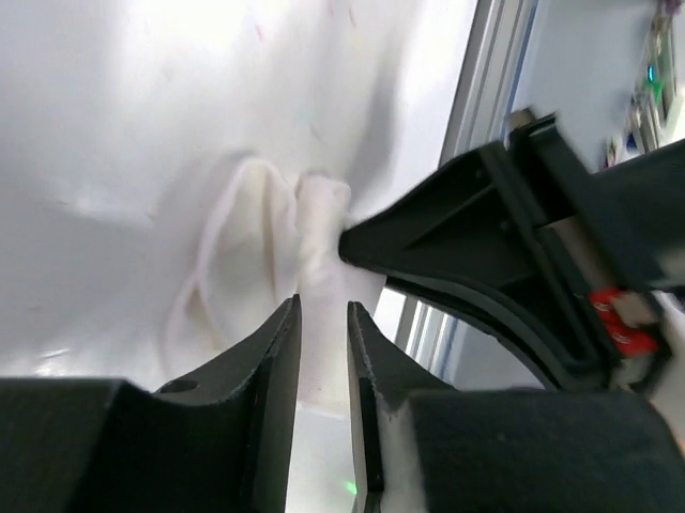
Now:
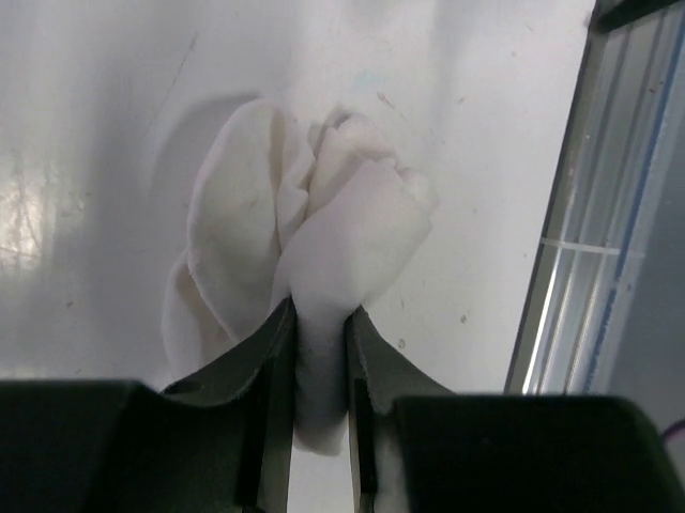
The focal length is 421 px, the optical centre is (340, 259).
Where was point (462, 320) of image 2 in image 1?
hidden
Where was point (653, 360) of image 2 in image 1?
[486, 344]
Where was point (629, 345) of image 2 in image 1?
[472, 333]
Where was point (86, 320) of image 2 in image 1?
[52, 319]
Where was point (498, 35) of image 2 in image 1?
[398, 89]
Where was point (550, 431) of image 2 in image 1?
on the gripper
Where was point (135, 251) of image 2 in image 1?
[104, 254]
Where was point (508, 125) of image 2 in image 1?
[401, 159]
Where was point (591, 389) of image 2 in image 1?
[446, 368]
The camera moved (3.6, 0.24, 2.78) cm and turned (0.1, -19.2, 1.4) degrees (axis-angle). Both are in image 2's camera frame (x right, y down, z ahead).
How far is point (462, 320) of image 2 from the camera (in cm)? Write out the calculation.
Match in image 1: hidden, so can't triangulate
Depth ~ 21.2 cm
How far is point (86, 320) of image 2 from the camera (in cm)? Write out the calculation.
Match in image 1: (52, 319)
Lens distortion: small
Without the rotation = (52, 319) rotated by (-0.1, 19.2, -1.4) degrees = (227, 315)
Shift in x = 227 - 86 = 141 px
Pixels from centre = 227 - 340 = -113 px
Depth = (focal length * move right - pixels from centre * move ahead) / shift = (421 * 3.6 - (-113) * 2.78) / 141 = (1515.6 - (-314.14)) / 141 = 1829.74 / 141 = 13.0 cm
